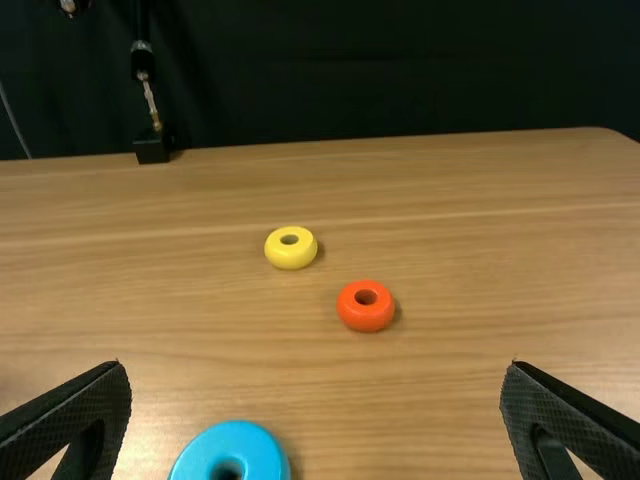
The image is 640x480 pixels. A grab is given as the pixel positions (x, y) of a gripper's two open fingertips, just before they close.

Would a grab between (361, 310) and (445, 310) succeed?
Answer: No

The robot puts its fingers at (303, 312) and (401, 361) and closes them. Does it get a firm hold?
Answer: No

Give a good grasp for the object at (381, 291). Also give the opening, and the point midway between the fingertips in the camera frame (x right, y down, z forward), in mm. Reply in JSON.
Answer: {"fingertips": [[323, 310], [408, 315]], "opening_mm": 65, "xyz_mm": [40, 55, 300]}

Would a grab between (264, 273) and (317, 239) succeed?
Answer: Yes

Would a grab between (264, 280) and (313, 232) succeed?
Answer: Yes

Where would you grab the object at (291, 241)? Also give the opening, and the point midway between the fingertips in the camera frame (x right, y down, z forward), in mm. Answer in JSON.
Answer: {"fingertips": [[254, 258], [327, 250]], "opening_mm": 69, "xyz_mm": [-21, 12, 365]}

